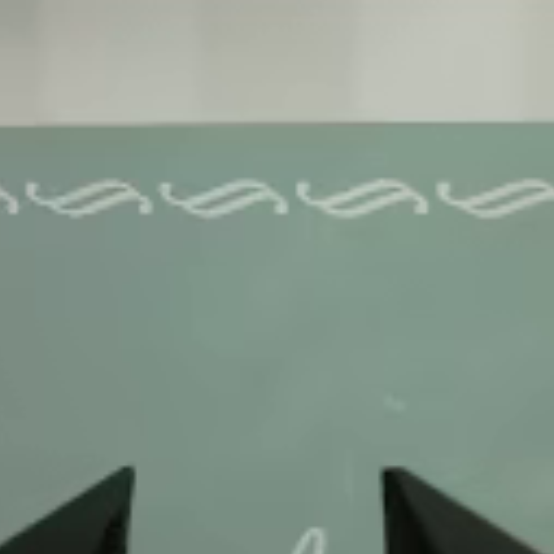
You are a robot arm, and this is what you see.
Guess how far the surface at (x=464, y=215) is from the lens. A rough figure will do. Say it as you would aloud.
Two hundred sixty-three millimetres.

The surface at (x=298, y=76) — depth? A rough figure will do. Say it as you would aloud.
Two hundred sixty-one millimetres.

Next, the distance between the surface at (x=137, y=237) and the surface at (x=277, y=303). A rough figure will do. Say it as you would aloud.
Forty-two millimetres.

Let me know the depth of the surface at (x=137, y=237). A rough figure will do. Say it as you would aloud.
Two hundred seventy millimetres.

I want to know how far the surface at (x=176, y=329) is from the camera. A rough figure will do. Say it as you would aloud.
Two hundred seventy-three millimetres.

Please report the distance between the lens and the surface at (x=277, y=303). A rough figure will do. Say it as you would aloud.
Two hundred seventy millimetres.

